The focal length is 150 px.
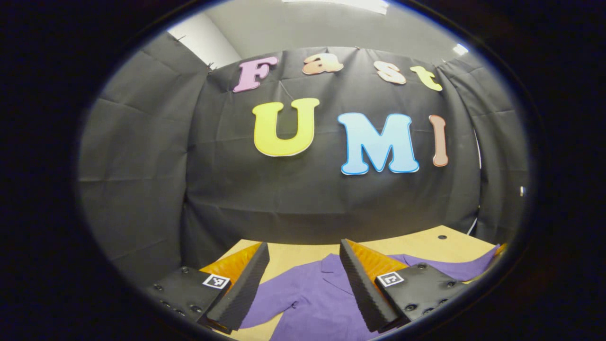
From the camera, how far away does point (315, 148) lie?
0.702 metres

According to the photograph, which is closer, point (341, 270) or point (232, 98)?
point (341, 270)

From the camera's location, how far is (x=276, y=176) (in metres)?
0.722

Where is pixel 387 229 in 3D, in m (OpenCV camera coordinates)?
(0.444, 0.336, 0.660)

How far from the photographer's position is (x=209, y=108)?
84.3 cm

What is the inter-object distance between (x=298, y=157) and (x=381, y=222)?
22.32 inches

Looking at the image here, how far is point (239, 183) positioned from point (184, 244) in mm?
711

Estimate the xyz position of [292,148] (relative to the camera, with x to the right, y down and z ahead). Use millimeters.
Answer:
(-52, -144, 733)

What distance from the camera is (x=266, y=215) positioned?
0.719 meters

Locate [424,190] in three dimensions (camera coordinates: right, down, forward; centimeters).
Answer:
(66.9, 10.2, 62.8)

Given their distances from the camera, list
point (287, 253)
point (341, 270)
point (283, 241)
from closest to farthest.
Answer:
point (341, 270) < point (287, 253) < point (283, 241)

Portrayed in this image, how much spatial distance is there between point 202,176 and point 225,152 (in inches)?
9.40

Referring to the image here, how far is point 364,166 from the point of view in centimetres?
66.2

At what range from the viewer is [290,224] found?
705 mm

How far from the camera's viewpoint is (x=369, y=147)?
2.152ft

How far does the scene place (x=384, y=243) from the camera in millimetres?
621

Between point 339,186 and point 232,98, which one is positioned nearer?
point 339,186

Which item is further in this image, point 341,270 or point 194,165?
point 194,165

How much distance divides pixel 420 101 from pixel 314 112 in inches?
26.96

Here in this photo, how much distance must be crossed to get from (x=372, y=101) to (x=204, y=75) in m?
1.394

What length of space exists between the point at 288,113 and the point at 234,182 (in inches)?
20.36

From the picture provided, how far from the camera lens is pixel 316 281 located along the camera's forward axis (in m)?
0.388

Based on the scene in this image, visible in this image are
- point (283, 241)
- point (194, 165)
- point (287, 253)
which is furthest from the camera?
point (194, 165)
